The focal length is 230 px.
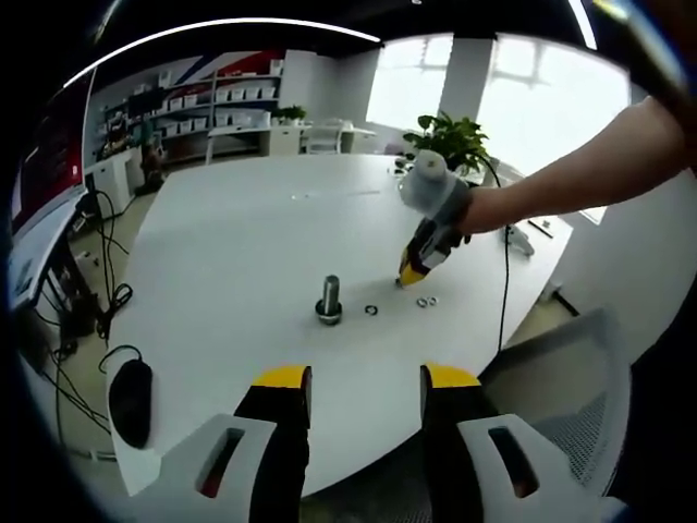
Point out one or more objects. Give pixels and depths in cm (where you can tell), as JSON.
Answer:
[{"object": "black mouse", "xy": [131, 402]}, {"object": "loose washer", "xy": [370, 312], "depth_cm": 32.7}, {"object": "white table", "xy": [241, 250], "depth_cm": 38.5}, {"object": "cable", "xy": [505, 283]}, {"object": "threaded stud", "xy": [329, 301], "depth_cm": 27.7}, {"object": "grey mesh chair", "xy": [566, 372]}]

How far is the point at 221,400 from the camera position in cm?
18.1

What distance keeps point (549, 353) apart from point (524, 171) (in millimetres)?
2531

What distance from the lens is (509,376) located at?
324 mm

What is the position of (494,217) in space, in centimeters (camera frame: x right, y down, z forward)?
(16.6, -6.0, 25.3)

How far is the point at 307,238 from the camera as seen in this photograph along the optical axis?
17.86 inches

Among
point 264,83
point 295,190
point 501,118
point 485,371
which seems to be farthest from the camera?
point 264,83

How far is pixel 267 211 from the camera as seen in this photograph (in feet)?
1.694

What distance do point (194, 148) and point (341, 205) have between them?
519.9cm

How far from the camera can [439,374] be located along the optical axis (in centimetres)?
9.1

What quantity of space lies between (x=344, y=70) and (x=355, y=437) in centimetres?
589.8

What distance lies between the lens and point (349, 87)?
392.5cm

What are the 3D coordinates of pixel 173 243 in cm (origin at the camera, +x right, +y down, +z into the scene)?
(-39.8, -4.5, 36.2)

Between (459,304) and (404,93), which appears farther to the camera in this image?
(404,93)

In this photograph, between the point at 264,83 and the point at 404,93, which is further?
the point at 264,83

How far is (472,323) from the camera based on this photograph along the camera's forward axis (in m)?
0.337

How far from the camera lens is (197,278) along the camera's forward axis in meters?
0.309

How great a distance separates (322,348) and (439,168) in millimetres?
250
